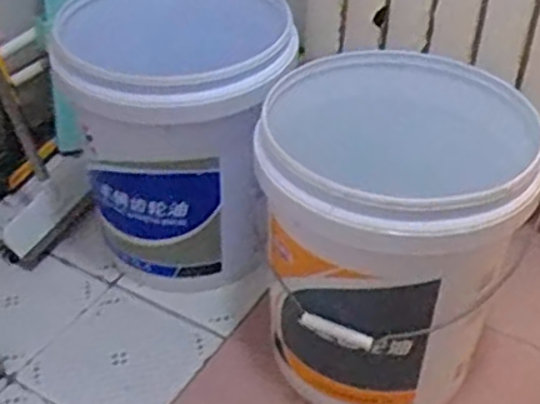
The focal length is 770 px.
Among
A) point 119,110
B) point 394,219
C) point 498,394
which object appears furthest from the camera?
point 498,394

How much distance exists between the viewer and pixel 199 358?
103.7 centimetres

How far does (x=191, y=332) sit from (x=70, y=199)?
32.5cm

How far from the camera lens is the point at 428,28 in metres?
1.117

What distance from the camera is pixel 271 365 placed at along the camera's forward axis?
1024 mm

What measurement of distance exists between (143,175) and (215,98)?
0.525ft

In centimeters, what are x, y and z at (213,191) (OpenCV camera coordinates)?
(-7.4, -1.3, 100.7)

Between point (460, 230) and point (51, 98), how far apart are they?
2.874ft

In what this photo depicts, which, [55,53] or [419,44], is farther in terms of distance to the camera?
[419,44]

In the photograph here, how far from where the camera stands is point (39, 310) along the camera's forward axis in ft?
3.622

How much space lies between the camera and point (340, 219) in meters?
0.759

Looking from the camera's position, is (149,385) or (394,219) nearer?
(394,219)

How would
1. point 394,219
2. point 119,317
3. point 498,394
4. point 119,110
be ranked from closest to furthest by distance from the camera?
1. point 394,219
2. point 119,110
3. point 498,394
4. point 119,317

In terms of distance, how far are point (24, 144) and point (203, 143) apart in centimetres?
50.7

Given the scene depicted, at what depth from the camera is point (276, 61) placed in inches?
37.03

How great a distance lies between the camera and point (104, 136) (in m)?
0.958

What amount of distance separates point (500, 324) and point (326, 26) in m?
0.506

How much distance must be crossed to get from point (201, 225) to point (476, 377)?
1.343 feet

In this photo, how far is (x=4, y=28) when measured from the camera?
1388 millimetres

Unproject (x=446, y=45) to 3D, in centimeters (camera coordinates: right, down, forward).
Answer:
(26.1, -23.1, 114.3)

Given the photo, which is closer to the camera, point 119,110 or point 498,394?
point 119,110

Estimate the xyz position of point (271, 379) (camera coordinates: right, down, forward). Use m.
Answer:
(0.002, 0.229, 1.009)

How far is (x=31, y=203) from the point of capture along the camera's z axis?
1224 mm
